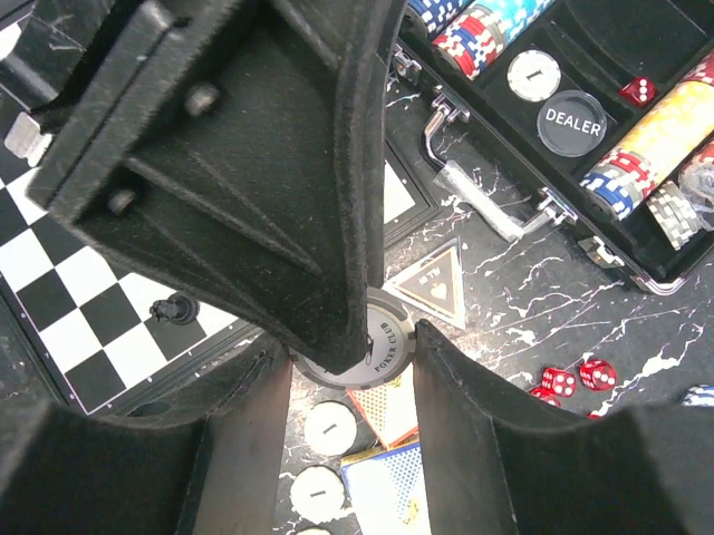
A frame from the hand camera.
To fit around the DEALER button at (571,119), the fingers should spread 2 inches.
